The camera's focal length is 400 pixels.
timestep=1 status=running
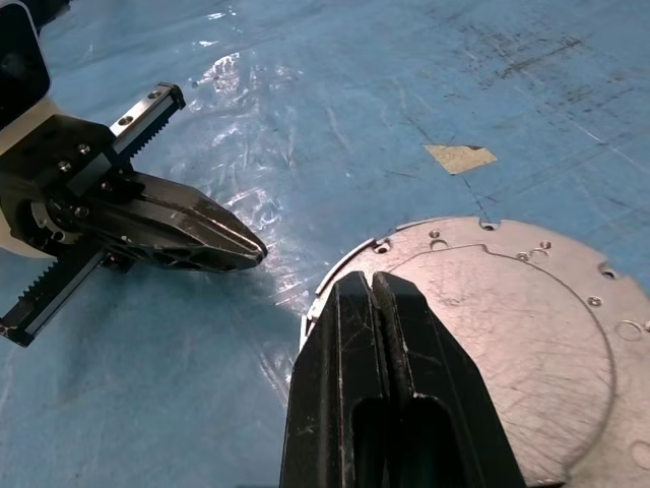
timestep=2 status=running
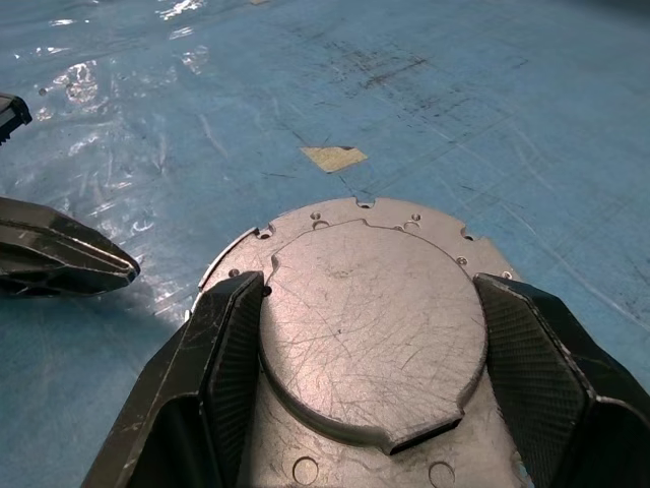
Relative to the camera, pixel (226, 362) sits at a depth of 0.073 m.
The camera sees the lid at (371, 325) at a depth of 0.093 m.
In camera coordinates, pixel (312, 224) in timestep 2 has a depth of 0.125 m.
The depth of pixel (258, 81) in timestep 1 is 0.297 m.
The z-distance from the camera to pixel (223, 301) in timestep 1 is 0.181 m.
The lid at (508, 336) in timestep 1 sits 0.103 m from the camera.
